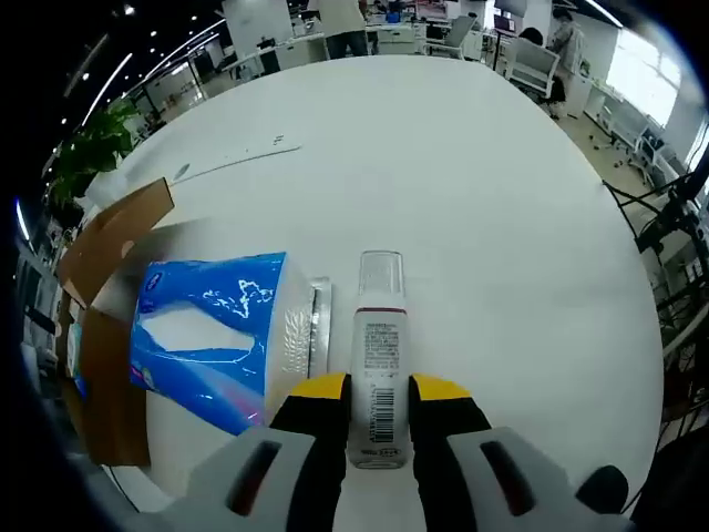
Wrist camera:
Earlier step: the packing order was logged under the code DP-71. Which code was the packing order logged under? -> DP-71
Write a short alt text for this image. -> A gripper reaches a white bottle on a white table beside a blue package and a cardboard box.
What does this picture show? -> A fisheye view of a white table in an office, with a two-fingered gripper at a white bottle with a clear cap, a blue plastic package and an open cardboard box to the left.
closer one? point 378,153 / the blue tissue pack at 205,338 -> That's the blue tissue pack at 205,338.
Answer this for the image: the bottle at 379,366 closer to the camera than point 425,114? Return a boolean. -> true
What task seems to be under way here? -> The gripper seems to be picking up or placing a white bottle, perhaps to pack it in the cardboard box.
